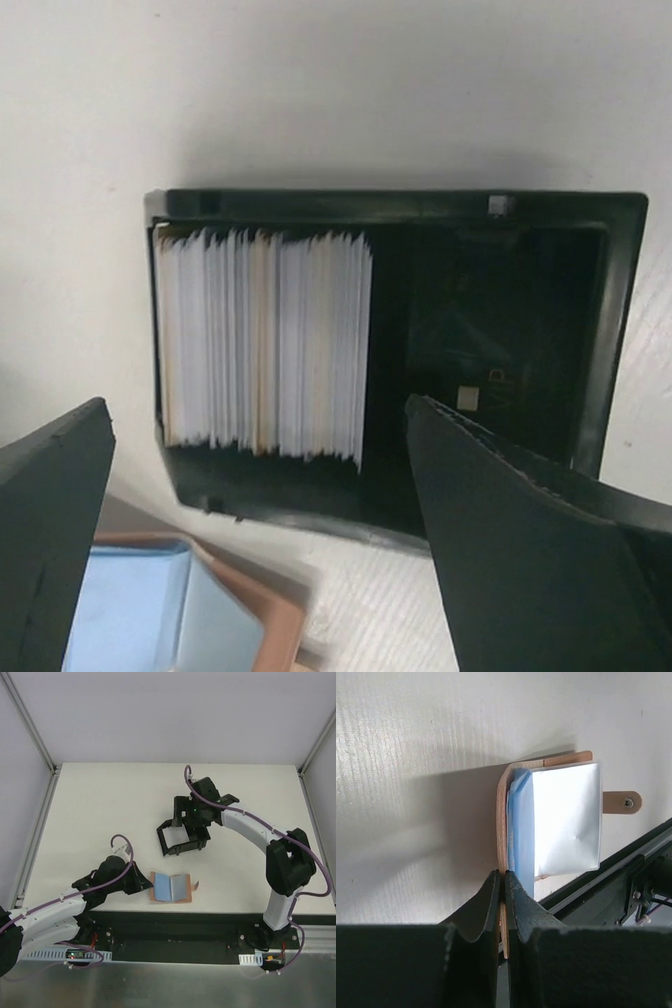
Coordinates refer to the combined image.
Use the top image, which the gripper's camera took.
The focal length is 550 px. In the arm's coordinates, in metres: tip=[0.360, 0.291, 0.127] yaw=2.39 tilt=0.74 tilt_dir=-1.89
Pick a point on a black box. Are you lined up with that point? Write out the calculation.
Black box: pixel (613, 322)
Spot straight below the gripper: (317, 360)
Error right in the picture ≈ 0.089 m
Error up in the picture ≈ 0.022 m
Picture right, in the arm's axes = (cos(yaw), sin(yaw)) = (cos(2.39), sin(2.39)) = (-0.731, 0.683)
Picture up, in the arm's axes = (-sin(yaw), cos(yaw)) = (-0.683, -0.731)
Move = error right * picture right + error up * picture up = 0.089 * (-0.731, 0.683) + 0.022 * (-0.683, -0.731) = (-0.080, 0.045) m
New position = tip + move = (0.360, 0.291) + (-0.080, 0.045) = (0.280, 0.336) m
Distance to move = sqrt((-0.080)^2 + 0.045^2) = 0.092 m
Lined up (within 0.02 m)? 0.092 >= 0.02, so no
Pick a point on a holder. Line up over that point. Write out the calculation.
Holder: pixel (298, 622)
Spot straight below the gripper: (317, 360)
Error right in the picture ≈ -0.026 m
Error up in the picture ≈ -0.171 m
Picture right, in the arm's axes = (cos(yaw), sin(yaw)) = (cos(2.39), sin(2.39)) = (-0.731, 0.683)
Picture up, in the arm's axes = (-sin(yaw), cos(yaw)) = (-0.683, -0.731)
Move = error right * picture right + error up * picture up = -0.026 * (-0.731, 0.683) + (-0.171) * (-0.683, -0.731) = (0.136, 0.107) m
New position = tip + move = (0.360, 0.291) + (0.136, 0.107) = (0.496, 0.398) m
Distance to move = sqrt(0.136^2 + 0.107^2) = 0.173 m
Lined up to begin with (within 0.02 m)? 0.173 >= 0.02, so no
